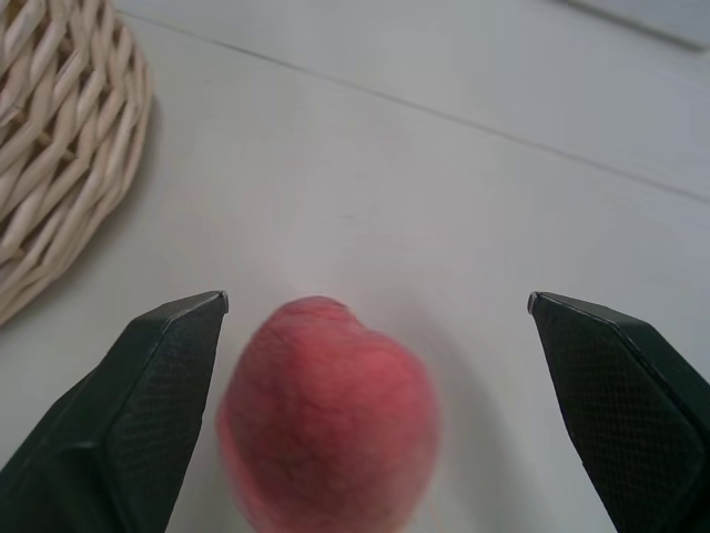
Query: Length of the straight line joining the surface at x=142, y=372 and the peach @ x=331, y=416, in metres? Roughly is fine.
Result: Approximately 0.04 metres.
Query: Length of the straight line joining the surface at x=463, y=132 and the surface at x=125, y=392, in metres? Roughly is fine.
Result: Approximately 0.20 metres.
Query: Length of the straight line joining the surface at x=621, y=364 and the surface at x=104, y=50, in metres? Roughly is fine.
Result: Approximately 0.17 metres.
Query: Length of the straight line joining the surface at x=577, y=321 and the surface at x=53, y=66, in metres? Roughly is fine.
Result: Approximately 0.15 metres.
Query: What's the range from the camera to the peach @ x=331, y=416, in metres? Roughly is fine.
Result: That's 0.08 metres.
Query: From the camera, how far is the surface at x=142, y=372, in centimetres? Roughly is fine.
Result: The depth is 6 centimetres.
